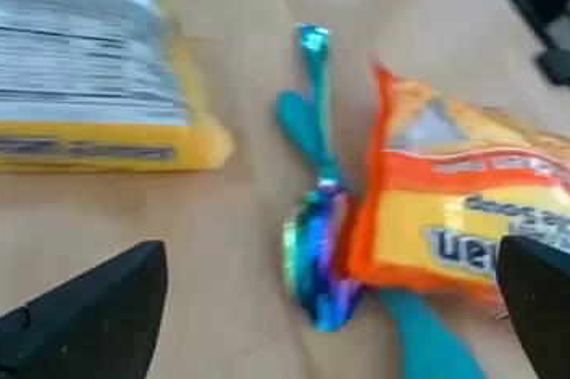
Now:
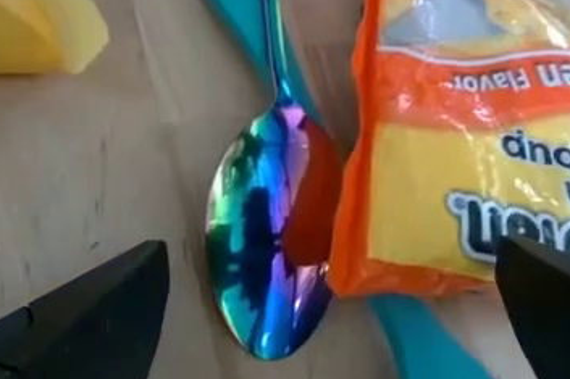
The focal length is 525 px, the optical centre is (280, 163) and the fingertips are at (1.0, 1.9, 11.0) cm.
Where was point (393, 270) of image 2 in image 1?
[389, 267]
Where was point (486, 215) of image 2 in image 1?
[449, 240]
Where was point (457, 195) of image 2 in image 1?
[430, 229]
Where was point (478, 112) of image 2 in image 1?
[448, 184]
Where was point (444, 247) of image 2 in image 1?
[422, 256]
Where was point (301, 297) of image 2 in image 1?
[341, 293]
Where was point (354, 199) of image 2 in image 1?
[365, 230]
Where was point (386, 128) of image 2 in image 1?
[386, 193]
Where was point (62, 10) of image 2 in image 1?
[212, 137]
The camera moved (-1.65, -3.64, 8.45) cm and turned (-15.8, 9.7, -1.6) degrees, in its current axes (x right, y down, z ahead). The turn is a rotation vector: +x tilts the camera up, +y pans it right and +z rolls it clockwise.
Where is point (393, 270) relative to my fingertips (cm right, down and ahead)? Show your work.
Match in image 1: (389, 267)
Lens distortion: small
Without the rotation = (389, 267) rotated by (15.8, -9.7, 1.6) degrees = (296, 122)
Shift in y = 122 - 270 = -148 px
Pixels from centre = 122 - 163 = -41 px
Depth = (focal length * move down - pixels from centre * move ahead) / shift = (525 * (-3.64) - (-41) * 8.45) / (-148) = (-1911 - (-346.45)) / (-148) = -1564.55 / (-148) = 10.6 cm
Right of the camera = (x - centre x) * depth / focal length = (393 - 280) * 10.6 / 525 = 2.3 cm
Down from the camera = (y - centre y) * depth / focal length = (270 - 163) * 10.6 / 525 = 2.2 cm
From the fingertips = (right, down, depth) - fingertips = (2.3, 2.2, 10.6) - (1.0, 1.9, 11.0) = (1.3, 0.3, -0.4) cm
Between the fingers? yes
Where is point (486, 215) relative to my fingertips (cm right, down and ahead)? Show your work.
Match in image 1: (449, 240)
Lens distortion: small
Without the rotation = (449, 240) rotated by (15.8, -9.7, 1.6) degrees = (354, 97)
Shift in x = 354 - 486 = -132 px
Pixels from centre = 354 - 280 = 74 px
Depth = (focal length * move right - pixels from centre * move ahead) / shift = (525 * (-1.65) - 74 * 8.45) / (-132) = (-866.25 - 625.3) / (-132) = -1491.55 / (-132) = 11.3 cm
Right of the camera = (x - centre x) * depth / focal length = (486 - 280) * 11.3 / 525 = 4.4 cm
Down from the camera = (y - centre y) * depth / focal length = (215 - 163) * 11.3 / 525 = 1.1 cm
From the fingertips = (right, down, depth) - fingertips = (4.4, 1.1, 11.3) - (1.0, 1.9, 11.0) = (3.4, -0.8, 0.3) cm
Between the fingers? maybe
